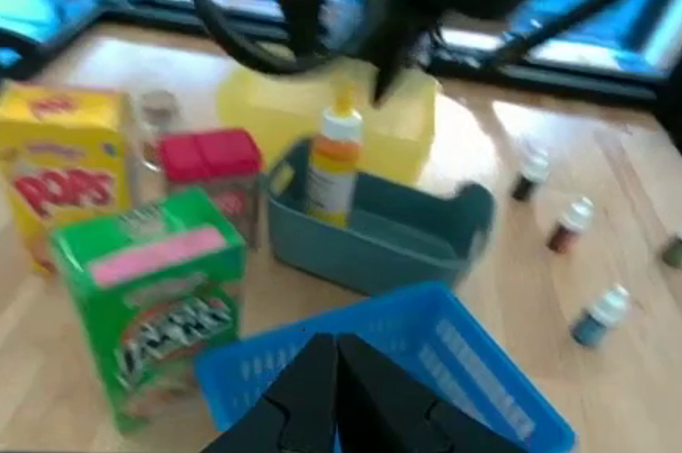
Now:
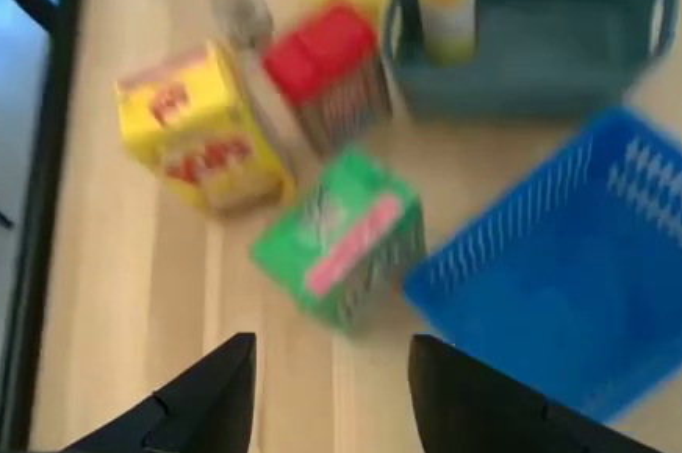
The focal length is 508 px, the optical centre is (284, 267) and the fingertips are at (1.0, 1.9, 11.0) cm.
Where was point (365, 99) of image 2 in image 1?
[234, 212]
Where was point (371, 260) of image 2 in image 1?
[174, 303]
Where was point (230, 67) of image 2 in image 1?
[126, 111]
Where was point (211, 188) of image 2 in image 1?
[52, 222]
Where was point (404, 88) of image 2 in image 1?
[272, 217]
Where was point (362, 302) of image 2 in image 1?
[148, 364]
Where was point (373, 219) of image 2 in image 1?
[189, 241]
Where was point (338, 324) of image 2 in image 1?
[113, 391]
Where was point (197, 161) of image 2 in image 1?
[51, 186]
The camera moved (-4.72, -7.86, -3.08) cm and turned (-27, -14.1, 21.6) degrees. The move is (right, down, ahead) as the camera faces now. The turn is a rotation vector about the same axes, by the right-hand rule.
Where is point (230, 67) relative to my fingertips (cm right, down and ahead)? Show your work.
Same point in image 1: (126, 111)
Lens distortion: small
Without the rotation = (126, 111) rotated by (27, 14.1, -21.6) degrees = (126, -123)
Shift in y = -123 − 67 = -190 px
Pixels from centre = -123 − 267 = -390 px
Depth = (focal length × move down − pixels from centre × move ahead) ÷ shift = (508 × (-7.86) − (-390) × (-3.08)) ÷ (-190) = (-3992.88 − 1201.2) ÷ (-190) = -5194.08 ÷ (-190) = 27.3 cm
Right of the camera = (x − centre x) × depth ÷ focal length = (230 − 284) × 27.3 ÷ 508 = -2.9 cm
Down from the camera = (y − centre y) × depth ÷ focal length = (67 − 267) × 27.3 ÷ 508 = -10.7 cm
From the fingertips = (right, down, depth) − fingertips = (-2.9, -10.7, 27.3) − (1.0, 1.9, 11.0) = (-3.9, -12.6, 16.3) cm
Would the fingertips close on that exact spot? no
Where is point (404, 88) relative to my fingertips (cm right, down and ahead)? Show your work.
Same point in image 1: (272, 217)
Lens distortion: small
Without the rotation = (272, 217) rotated by (27, 14.1, -21.6) degrees = (334, -73)
Shift in y = -73 − 88 = -161 px
Pixels from centre = -73 − 267 = -340 px
Depth = (focal length × move down − pixels from centre × move ahead) ÷ shift = (508 × (-7.86) − (-340) × (-3.08)) ÷ (-161) = (-3992.88 − 1047.2) ÷ (-161) = -5040.08 ÷ (-161) = 31.3 cm
Right of the camera = (x − centre x) × depth ÷ focal length = (404 − 284) × 31.3 ÷ 508 = 7.4 cm
Down from the camera = (y − centre y) × depth ÷ focal length = (88 − 267) × 31.3 ÷ 508 = -11.0 cm
From the fingertips = (right, down, depth) − fingertips = (7.4, -11.0, 31.3) − (1.0, 1.9, 11.0) = (6.4, -12.9, 20.3) cm
Would the fingertips close on that exact spot? no
